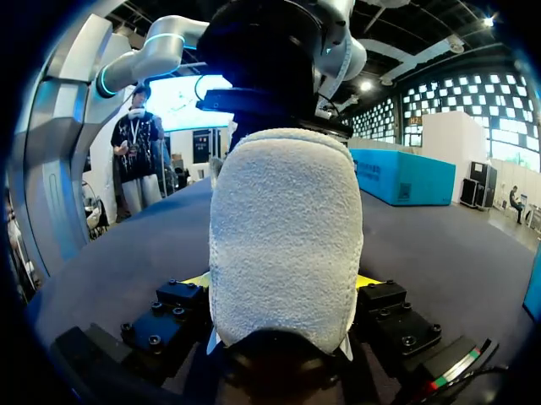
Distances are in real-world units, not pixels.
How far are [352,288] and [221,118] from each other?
6.493ft

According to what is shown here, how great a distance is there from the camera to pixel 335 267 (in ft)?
0.199

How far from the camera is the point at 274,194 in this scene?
6.4cm

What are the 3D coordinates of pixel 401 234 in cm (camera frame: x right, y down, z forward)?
(20.0, 4.6, 24.6)

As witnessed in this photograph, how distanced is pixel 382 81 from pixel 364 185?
704.7 cm

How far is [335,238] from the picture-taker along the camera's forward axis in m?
0.063

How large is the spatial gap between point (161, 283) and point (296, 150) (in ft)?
0.583

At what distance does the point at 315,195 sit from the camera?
0.210ft

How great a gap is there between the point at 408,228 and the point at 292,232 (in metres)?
0.311

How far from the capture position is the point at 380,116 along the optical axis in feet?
19.053

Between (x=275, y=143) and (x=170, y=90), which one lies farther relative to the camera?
(x=170, y=90)

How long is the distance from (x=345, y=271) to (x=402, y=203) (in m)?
0.445

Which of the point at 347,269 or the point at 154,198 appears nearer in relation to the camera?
the point at 347,269

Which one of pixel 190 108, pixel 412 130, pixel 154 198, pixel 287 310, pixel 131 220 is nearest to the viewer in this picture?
pixel 287 310

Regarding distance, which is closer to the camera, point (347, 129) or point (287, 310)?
point (287, 310)

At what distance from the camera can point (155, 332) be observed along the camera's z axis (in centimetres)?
4.1

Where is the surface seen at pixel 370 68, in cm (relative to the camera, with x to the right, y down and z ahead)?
(310.6, -488.7, 423.3)

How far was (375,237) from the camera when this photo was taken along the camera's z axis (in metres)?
0.244

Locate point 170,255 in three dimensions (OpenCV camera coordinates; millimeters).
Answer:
(-144, 61, 190)

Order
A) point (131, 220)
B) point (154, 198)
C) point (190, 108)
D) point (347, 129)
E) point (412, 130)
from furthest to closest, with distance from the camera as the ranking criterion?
point (412, 130)
point (190, 108)
point (154, 198)
point (131, 220)
point (347, 129)

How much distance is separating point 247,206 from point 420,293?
0.183 metres

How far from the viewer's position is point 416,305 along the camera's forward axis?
10.9 cm

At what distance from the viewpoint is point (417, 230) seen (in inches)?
10.01
